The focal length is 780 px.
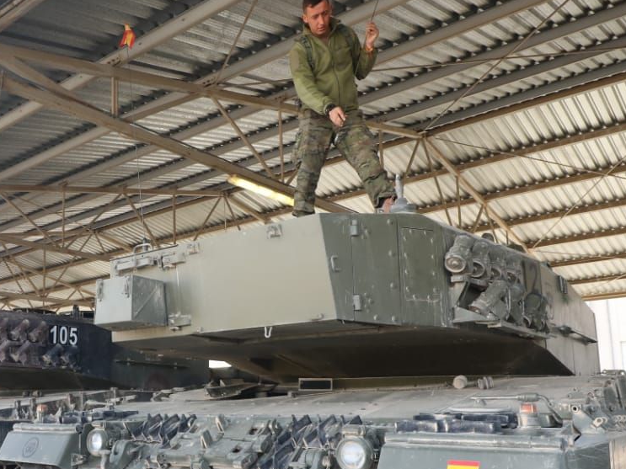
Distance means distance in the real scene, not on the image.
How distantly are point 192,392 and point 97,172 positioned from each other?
685 cm

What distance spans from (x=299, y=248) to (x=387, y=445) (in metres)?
1.53

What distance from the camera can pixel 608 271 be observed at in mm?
17977

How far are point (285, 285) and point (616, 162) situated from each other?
9468 millimetres

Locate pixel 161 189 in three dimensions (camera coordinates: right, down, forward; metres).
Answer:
(-2.73, -0.82, 13.88)

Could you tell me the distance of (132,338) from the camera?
5.44m

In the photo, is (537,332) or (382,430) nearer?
(382,430)

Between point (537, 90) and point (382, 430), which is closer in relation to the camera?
point (382, 430)

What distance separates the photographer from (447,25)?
8899 millimetres

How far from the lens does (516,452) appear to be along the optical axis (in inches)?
130

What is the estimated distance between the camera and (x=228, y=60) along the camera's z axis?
317 inches

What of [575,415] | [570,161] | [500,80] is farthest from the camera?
[570,161]

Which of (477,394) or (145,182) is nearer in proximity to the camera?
(477,394)

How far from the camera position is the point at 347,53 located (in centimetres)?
587

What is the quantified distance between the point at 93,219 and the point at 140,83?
23.2 ft

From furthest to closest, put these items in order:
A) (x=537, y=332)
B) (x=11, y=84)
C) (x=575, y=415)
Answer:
(x=11, y=84) → (x=537, y=332) → (x=575, y=415)

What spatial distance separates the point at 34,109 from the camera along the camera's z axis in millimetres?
9285

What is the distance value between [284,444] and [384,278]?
1.25m

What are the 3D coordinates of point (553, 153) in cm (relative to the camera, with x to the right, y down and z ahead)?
(358, -119, 1278)

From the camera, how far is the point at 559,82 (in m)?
10.9

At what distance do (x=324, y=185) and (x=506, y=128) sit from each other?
342cm

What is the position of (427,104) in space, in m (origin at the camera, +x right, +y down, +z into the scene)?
(1.48, -1.70, 11.00)

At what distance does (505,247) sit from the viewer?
19.0 feet
